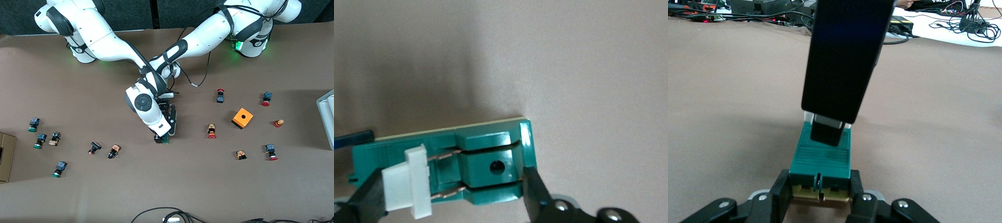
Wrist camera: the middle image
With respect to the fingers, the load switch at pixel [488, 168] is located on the right.
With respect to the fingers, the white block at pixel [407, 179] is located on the left.
